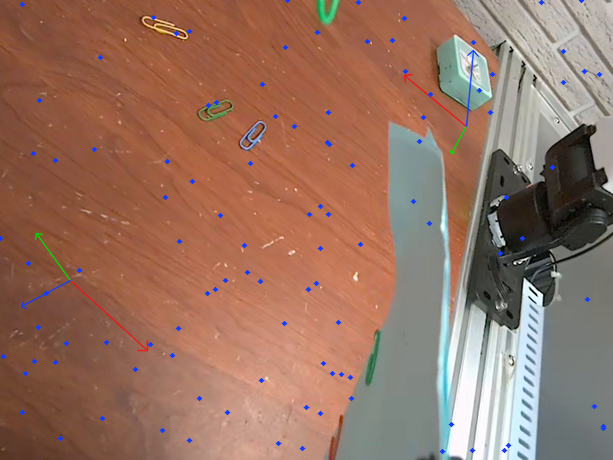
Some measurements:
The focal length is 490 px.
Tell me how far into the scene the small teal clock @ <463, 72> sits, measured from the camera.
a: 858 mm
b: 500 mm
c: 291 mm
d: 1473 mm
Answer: b
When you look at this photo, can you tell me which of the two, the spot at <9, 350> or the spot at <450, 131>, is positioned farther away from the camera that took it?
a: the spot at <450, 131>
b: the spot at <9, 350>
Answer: a
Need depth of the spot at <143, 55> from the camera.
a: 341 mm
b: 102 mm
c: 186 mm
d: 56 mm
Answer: a
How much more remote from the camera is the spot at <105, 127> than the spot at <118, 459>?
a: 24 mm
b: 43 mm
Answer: b
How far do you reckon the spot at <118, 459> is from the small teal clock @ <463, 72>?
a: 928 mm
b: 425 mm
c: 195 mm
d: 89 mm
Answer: b
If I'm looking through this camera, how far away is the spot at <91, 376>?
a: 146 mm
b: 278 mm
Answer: b
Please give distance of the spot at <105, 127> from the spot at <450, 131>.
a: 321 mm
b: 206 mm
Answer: a
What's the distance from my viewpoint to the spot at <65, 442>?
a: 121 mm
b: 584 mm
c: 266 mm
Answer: c
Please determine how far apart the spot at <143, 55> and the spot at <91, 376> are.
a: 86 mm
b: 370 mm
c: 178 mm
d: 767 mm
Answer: c
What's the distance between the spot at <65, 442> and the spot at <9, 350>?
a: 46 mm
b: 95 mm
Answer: a
